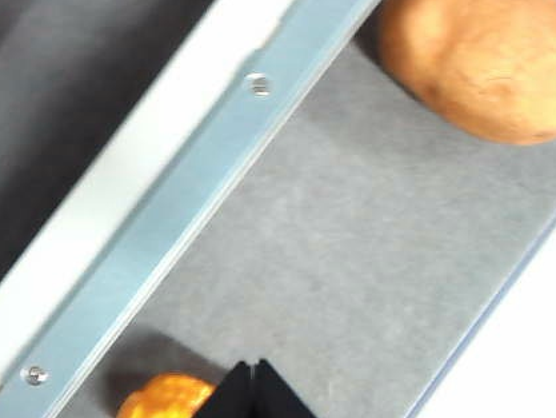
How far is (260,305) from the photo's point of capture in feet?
0.904

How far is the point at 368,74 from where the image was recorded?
0.905ft

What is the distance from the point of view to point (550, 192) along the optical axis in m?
0.300

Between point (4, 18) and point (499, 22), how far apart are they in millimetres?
189

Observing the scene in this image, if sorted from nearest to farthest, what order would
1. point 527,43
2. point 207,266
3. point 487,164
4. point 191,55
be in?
point 191,55 < point 527,43 < point 207,266 < point 487,164

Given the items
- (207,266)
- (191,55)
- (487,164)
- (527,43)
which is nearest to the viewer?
(191,55)

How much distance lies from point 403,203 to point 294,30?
11.3 cm

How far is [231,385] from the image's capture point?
0.107m

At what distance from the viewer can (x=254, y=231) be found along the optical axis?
0.271 meters

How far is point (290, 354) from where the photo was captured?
281 mm

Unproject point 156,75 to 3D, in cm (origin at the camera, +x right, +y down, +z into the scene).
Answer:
(-5.1, -5.6, 25.3)

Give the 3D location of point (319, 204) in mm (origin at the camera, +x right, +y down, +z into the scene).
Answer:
(19, -2, 277)

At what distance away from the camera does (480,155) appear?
29.0 centimetres

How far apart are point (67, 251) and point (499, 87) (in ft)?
0.554

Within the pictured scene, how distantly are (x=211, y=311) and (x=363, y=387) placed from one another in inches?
3.31

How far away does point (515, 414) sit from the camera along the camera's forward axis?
0.311 metres

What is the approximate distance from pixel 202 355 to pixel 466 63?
0.540 feet

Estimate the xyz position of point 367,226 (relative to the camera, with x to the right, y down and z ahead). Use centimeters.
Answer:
(4.1, 0.8, 28.2)

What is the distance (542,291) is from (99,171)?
0.224 metres

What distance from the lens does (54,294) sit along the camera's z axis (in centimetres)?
20.6

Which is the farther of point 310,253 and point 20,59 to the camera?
point 310,253

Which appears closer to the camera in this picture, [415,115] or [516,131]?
[516,131]

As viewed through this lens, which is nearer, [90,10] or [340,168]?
[90,10]
